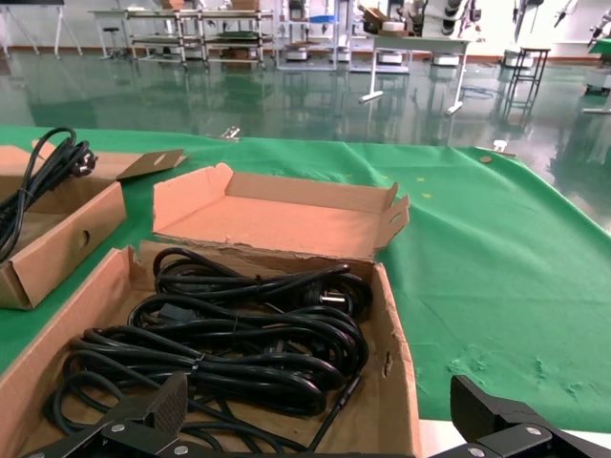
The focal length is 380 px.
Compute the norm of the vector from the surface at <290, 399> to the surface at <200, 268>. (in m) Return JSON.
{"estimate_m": 0.150}
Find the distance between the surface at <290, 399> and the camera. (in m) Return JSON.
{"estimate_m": 0.259}
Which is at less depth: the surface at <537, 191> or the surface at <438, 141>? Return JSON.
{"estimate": "surface at <537, 191>"}
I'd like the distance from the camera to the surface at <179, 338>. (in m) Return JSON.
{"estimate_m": 0.288}
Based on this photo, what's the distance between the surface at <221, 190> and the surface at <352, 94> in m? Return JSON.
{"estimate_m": 3.529}
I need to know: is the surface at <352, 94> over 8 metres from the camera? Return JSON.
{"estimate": false}
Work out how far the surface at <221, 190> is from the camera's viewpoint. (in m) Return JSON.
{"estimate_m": 0.528}
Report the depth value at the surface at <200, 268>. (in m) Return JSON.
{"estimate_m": 0.349}
